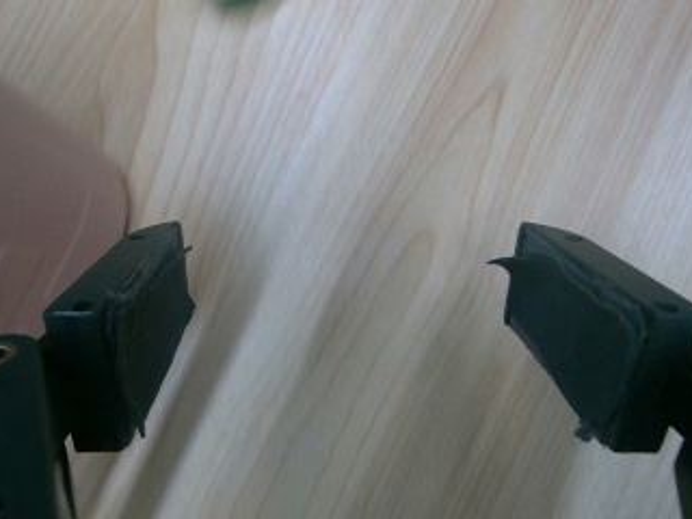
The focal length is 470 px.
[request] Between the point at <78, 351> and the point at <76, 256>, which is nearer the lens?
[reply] the point at <78, 351>
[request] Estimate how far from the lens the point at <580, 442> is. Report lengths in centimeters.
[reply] 12.2 cm
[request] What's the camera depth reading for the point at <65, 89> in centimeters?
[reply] 17.1 cm
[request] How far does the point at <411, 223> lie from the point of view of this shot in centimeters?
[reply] 13.9 cm
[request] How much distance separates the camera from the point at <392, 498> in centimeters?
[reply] 12.7 cm
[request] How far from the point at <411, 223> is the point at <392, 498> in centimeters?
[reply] 7.6 cm
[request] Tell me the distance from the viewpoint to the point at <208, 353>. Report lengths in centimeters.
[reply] 14.3 cm
